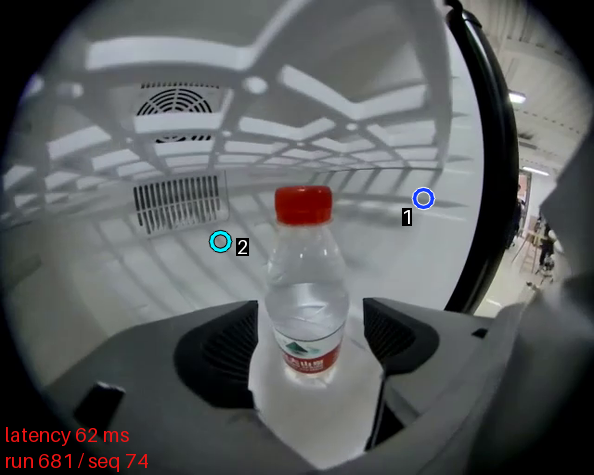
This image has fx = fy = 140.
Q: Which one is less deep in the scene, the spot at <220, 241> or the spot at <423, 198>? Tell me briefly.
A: Looks like the spot at <423, 198>.
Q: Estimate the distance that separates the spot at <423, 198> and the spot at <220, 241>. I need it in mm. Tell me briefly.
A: About 224 millimeters.
